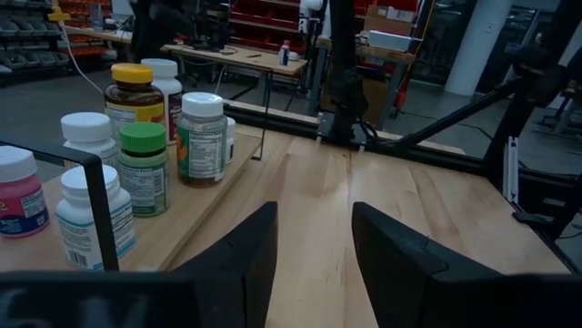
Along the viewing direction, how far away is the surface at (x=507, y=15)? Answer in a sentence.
The surface at (x=507, y=15) has a depth from the camera of 463.7 cm.
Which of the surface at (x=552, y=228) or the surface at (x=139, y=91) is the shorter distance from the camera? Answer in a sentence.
In the depth comparison of the surface at (x=552, y=228) and the surface at (x=139, y=91), the closer one is the surface at (x=139, y=91).
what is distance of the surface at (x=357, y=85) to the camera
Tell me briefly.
The surface at (x=357, y=85) is at a depth of 68.0 cm.
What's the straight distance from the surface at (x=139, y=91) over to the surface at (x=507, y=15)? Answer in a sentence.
From the surface at (x=139, y=91) to the surface at (x=507, y=15) it is 604.9 cm.
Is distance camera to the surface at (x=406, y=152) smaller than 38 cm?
Nope
